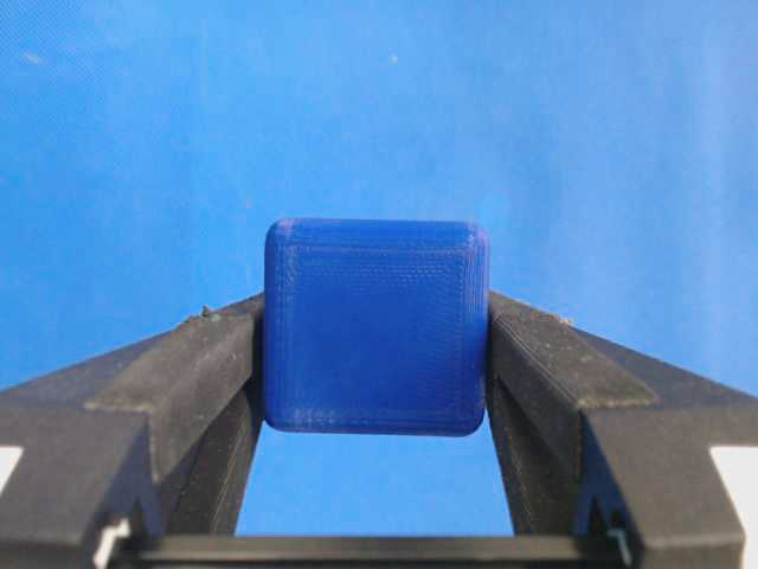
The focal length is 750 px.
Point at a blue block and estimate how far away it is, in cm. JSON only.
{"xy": [376, 326], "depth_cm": 13.2}
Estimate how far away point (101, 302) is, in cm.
26.8
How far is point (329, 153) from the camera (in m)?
0.27
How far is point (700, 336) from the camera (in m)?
0.28
